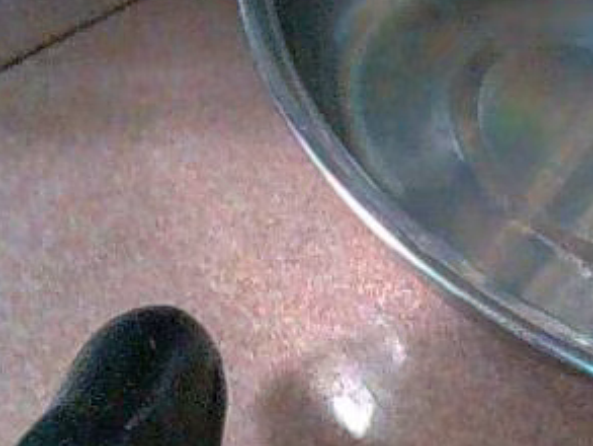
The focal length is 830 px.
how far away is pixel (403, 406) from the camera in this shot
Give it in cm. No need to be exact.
13 cm
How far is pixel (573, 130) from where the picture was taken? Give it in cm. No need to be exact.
17 cm
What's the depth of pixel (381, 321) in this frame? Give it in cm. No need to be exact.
14 cm
